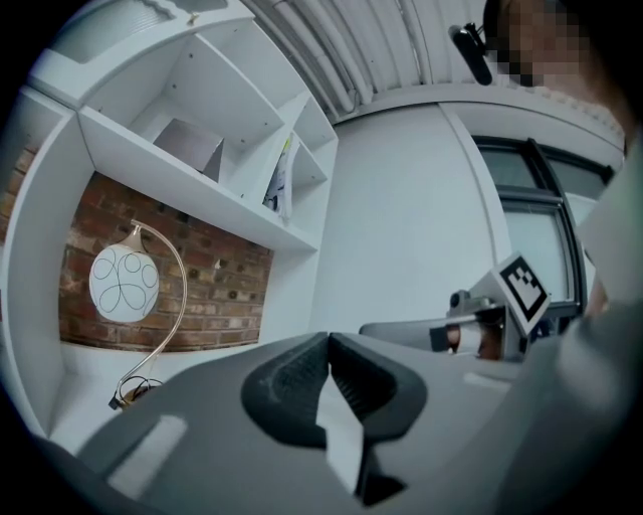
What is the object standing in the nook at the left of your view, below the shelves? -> A table lamp
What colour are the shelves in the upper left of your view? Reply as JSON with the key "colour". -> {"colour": "white"}
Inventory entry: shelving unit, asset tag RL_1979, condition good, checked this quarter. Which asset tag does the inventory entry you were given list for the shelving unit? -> RL_1979
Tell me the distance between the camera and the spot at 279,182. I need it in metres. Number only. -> 0.382
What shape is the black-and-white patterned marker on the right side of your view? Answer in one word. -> Square
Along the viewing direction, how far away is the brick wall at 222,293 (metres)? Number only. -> 0.512
